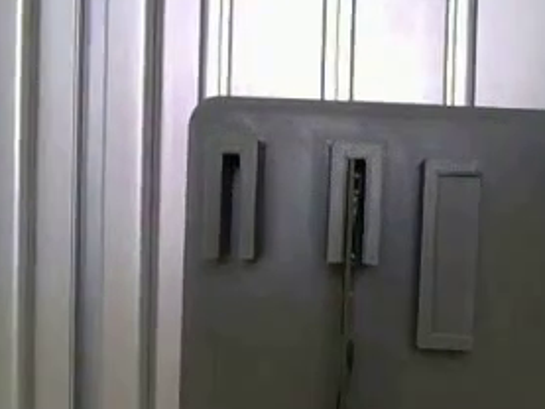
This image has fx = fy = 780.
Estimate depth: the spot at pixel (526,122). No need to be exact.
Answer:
The spot at pixel (526,122) sits about 9 inches away.
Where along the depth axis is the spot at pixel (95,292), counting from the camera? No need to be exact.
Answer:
Close to 10 inches.
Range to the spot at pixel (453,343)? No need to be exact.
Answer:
I'd say 9 inches.
